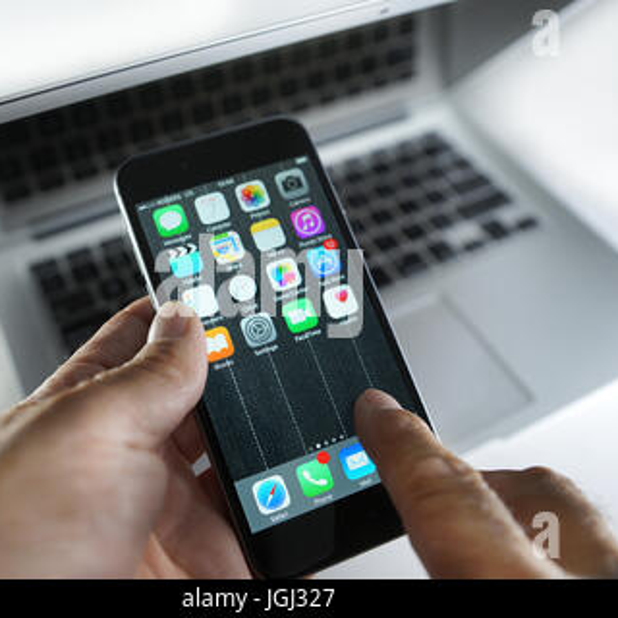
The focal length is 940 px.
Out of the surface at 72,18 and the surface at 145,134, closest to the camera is the surface at 72,18.
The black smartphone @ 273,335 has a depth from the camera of 28 centimeters.
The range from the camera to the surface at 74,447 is 24 centimeters.
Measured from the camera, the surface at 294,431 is 27 centimeters away.
